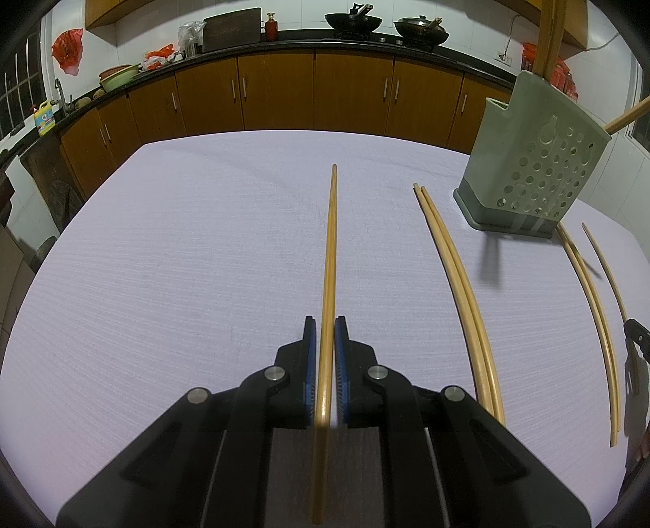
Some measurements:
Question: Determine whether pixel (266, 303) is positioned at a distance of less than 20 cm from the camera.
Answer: Yes.

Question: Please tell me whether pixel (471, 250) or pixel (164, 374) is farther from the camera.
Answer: Pixel (471, 250).

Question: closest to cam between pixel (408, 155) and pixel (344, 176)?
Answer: Pixel (344, 176).

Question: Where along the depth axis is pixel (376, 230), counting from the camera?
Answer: ~18.2 cm.

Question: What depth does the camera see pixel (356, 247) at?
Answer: ~17.1 cm.

